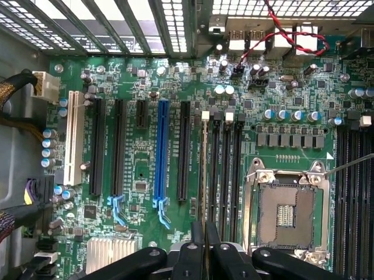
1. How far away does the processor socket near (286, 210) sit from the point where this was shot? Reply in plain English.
I'd estimate 8.2in.
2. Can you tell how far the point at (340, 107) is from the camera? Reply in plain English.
It's 8.3in away.
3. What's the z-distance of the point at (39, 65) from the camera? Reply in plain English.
Looks like 8.6in.
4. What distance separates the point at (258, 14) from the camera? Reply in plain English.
I'd estimate 7.0in.
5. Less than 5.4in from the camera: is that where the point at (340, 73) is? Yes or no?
No.
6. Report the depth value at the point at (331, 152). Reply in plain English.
Somewhere near 8.3in.
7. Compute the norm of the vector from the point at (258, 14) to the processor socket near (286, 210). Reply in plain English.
approx 6.6in
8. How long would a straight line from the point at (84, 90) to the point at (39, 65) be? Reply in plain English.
About 1.9in apart.
